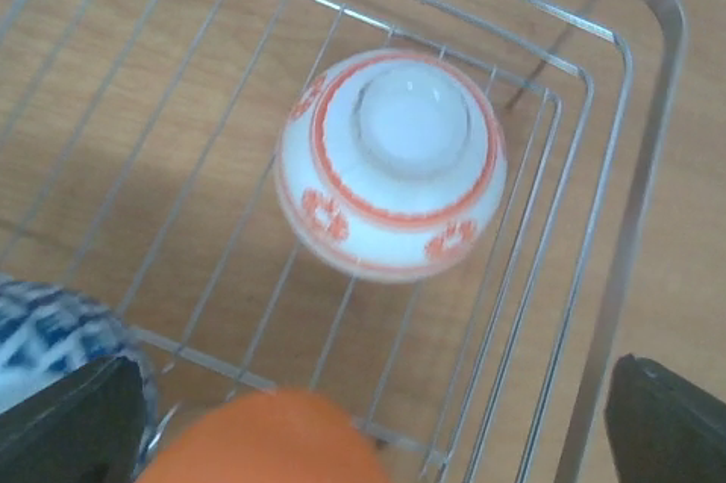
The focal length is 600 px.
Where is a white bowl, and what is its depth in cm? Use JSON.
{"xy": [391, 158], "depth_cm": 24.2}
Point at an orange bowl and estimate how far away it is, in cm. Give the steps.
Pixel: (276, 471)
Edges: (147, 468), (382, 468)
Size in the image = 382 − 147 = 235 px
Actual size ≈ 8.0 cm
Depth = focal length × actual size ÷ size in the image = 600 × 8.0 ÷ 235 = 20.4 cm
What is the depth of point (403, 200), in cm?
24.8
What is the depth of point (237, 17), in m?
0.342
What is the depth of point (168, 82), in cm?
32.6
